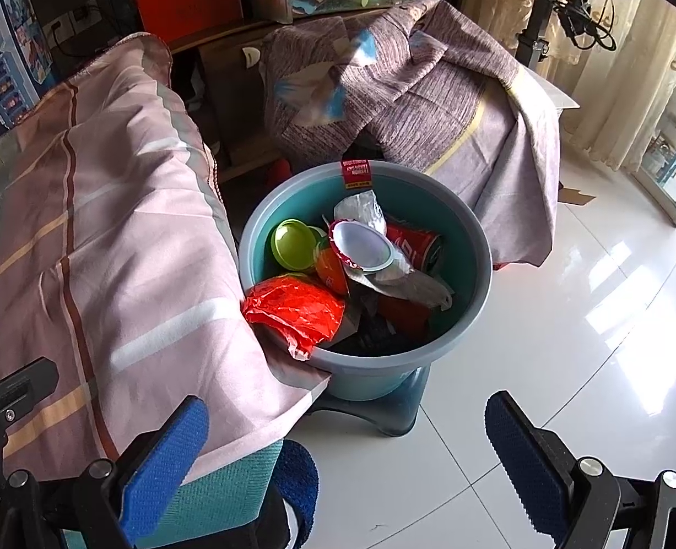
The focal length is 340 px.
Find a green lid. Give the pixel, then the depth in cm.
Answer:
(292, 245), 36.0 cm

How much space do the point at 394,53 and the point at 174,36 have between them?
0.47 meters

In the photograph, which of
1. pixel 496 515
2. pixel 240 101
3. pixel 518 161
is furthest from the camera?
pixel 240 101

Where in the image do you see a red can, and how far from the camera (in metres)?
(416, 245), 0.338 metres

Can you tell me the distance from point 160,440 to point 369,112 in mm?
356

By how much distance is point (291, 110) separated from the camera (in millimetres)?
385

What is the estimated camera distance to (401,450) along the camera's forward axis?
0.58 metres

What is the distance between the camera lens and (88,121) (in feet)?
1.04

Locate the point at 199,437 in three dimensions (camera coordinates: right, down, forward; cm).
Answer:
(-4.8, 5.4, 9.9)

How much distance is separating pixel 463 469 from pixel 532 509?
61.5cm

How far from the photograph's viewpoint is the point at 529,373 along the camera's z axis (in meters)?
0.65

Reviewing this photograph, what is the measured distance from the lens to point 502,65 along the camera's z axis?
0.37 meters

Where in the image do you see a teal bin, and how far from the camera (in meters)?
(468, 234), 0.317 meters

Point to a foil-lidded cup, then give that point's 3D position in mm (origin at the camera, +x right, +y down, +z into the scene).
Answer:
(361, 245), at (22, -28, 321)

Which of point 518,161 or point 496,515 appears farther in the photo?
point 496,515

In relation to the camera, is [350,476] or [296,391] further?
[350,476]

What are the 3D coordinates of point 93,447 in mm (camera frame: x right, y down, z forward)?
(-155, 104, 151)

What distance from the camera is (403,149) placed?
36.1 cm

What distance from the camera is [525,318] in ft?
2.37

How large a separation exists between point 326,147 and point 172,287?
0.817 ft

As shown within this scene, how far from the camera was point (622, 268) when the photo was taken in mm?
795

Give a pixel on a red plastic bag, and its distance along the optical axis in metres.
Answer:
(296,310), 0.244 metres
